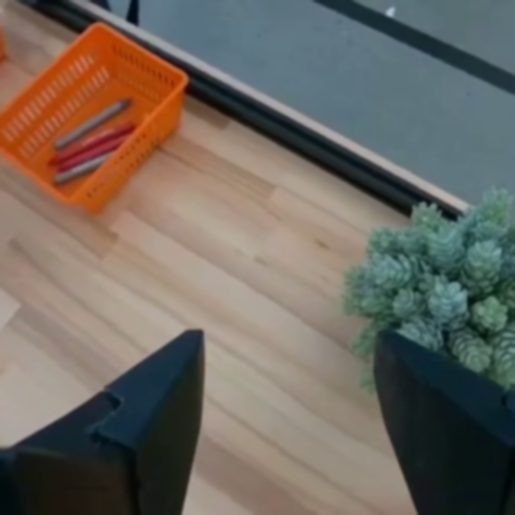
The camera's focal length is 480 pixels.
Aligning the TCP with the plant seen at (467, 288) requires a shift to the right.
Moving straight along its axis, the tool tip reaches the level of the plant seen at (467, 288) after 15.1 cm.
